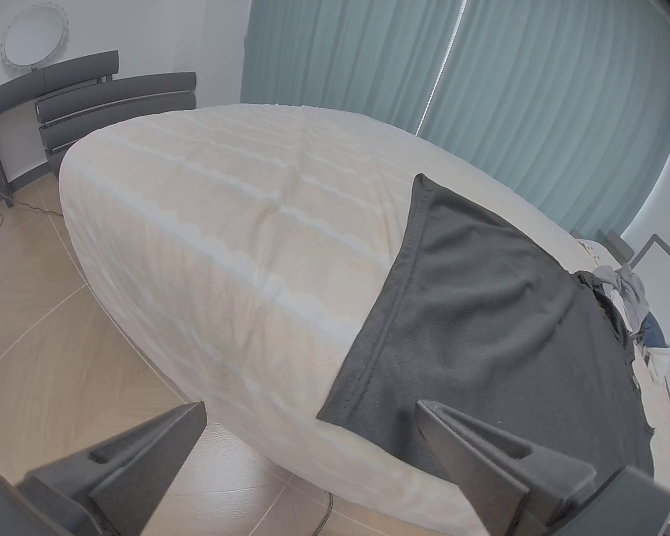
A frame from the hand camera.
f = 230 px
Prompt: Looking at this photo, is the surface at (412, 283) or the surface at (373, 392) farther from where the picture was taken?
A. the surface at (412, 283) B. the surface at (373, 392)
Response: A. the surface at (412, 283)

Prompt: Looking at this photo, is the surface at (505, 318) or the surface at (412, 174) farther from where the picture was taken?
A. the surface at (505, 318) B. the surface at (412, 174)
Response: B. the surface at (412, 174)

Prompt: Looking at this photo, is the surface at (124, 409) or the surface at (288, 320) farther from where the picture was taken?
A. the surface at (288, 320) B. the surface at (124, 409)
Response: B. the surface at (124, 409)

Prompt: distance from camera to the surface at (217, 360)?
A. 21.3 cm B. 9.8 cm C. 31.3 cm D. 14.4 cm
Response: D. 14.4 cm

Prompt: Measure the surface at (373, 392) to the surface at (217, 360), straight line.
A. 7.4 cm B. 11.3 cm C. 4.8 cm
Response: B. 11.3 cm

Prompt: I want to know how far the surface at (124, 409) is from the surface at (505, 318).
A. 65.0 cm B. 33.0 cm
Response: A. 65.0 cm

